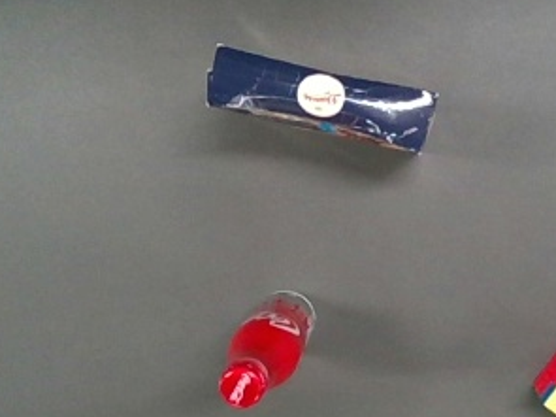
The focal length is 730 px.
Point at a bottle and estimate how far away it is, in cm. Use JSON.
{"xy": [266, 346], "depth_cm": 50.5}
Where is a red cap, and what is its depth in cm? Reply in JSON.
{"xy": [245, 382], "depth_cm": 45.9}
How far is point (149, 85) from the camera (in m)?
0.620
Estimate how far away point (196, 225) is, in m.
0.635
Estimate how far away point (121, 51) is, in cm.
61.7
